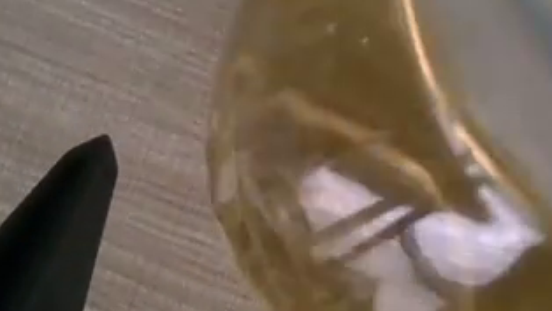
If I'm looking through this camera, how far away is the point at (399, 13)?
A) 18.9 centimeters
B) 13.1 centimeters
A) 18.9 centimeters
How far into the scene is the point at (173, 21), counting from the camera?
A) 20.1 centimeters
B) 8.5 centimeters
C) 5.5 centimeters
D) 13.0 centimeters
A) 20.1 centimeters
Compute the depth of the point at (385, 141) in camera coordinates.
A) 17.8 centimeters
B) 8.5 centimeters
A) 17.8 centimeters
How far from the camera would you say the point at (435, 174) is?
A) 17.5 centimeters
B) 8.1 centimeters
A) 17.5 centimeters
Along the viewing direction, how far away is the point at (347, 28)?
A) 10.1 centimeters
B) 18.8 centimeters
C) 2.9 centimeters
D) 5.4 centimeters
B) 18.8 centimeters
